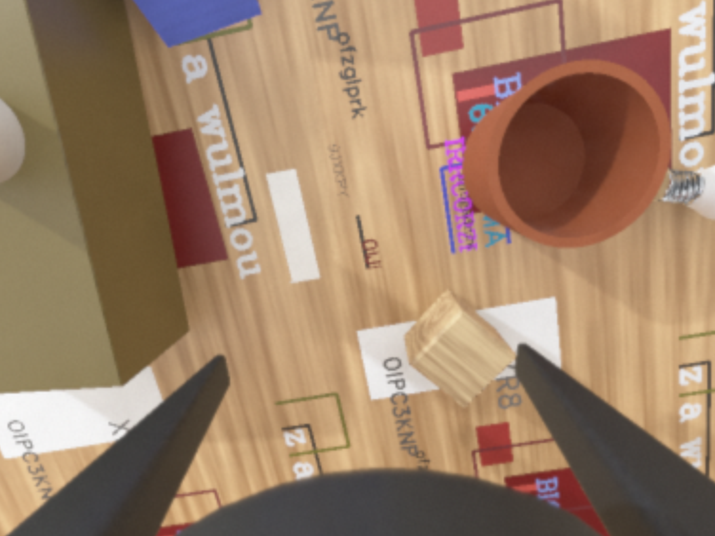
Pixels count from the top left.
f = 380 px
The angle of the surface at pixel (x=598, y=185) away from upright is 2°.
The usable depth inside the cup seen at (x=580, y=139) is 43 mm.
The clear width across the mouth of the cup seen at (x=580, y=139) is 53 mm.
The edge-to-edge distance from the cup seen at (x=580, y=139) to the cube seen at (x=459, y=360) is 37 mm.
